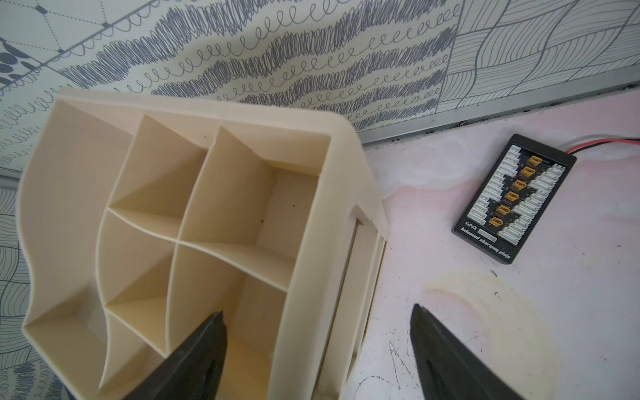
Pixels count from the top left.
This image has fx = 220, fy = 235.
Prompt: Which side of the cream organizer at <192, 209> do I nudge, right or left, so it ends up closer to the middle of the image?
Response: left

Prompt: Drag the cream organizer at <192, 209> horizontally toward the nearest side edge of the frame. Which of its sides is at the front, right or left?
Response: left

